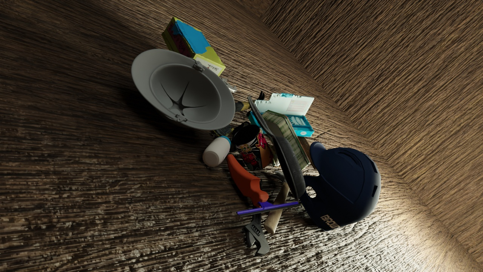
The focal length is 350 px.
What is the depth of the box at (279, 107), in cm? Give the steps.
Edges: (249, 119), (313, 130)
True size parallel to the image plane ≈ 22.6 cm
Size in the image = √((313 - 249)² + (130 - 119)²) = 65 px
Distance = focal length · true size / size in the image = 350 · 22.6 / 65 = 121.7 cm
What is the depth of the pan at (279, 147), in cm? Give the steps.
Edges: (250, 96), (299, 197)
True size parallel to the image plane ≈ 31.9 cm
Size in the image = √((299 - 250)² + (197 - 96)²) = 112 px
Distance = focal length · true size / size in the image = 350 · 31.9 / 112 = 99.7 cm
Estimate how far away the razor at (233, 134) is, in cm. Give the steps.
Edges: (246, 121), (229, 152)
True size parallel to the image plane ≈ 10.4 cm
Size in the image = √((246 - 229)² + (152 - 121)²) = 35 px
Distance = focal length · true size / size in the image = 350 · 10.4 / 35 = 104.0 cm
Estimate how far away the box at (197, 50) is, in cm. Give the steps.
Edges: (162, 33), (225, 66)
True size parallel to the image plane ≈ 21.7 cm
Size in the image = √((225 - 162)² + (66 - 33)²) = 71 px
Distance = focal length · true size / size in the image = 350 · 21.7 / 71 = 107.0 cm
